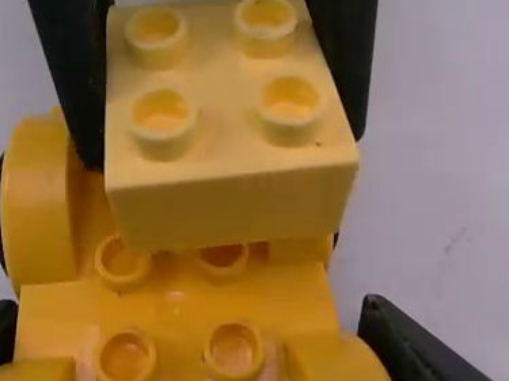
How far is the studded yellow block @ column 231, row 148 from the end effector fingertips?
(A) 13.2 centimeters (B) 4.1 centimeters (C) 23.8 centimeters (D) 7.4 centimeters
B
